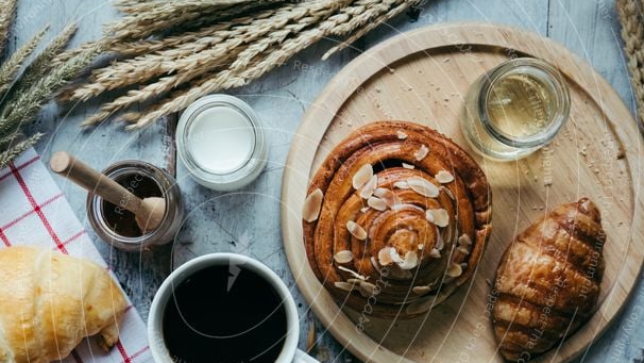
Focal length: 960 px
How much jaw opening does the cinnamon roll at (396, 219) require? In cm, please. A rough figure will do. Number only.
12
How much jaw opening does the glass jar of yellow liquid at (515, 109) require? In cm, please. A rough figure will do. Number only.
6
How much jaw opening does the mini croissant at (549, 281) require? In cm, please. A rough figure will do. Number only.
6
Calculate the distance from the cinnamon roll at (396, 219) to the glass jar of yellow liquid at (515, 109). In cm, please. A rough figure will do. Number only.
11
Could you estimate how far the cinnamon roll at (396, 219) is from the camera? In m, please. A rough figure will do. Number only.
0.56
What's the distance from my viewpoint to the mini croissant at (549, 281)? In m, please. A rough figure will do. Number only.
0.59
